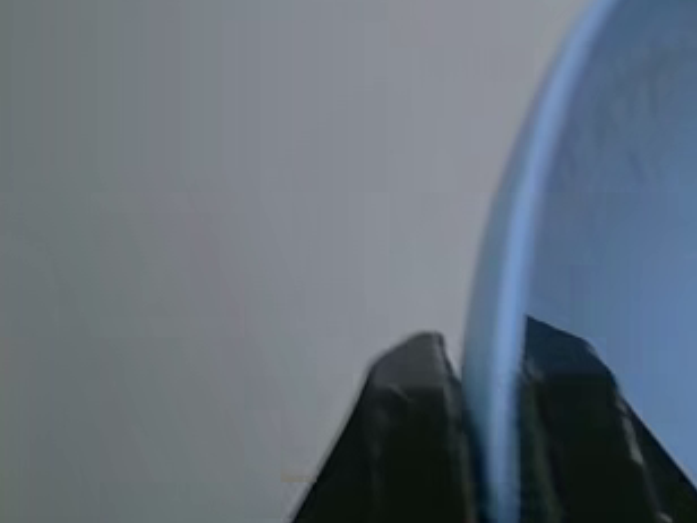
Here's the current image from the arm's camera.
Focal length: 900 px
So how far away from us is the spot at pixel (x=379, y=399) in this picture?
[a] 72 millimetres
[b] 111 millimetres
[a]
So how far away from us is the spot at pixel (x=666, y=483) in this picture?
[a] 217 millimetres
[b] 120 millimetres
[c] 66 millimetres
[c]
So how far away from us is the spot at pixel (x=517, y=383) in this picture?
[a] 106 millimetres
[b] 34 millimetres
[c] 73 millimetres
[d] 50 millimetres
[c]
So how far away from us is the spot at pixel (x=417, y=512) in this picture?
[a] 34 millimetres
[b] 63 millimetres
[b]
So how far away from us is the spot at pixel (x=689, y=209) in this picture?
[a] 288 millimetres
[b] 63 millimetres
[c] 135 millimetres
[c]
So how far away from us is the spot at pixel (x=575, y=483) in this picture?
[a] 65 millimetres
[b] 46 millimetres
[a]
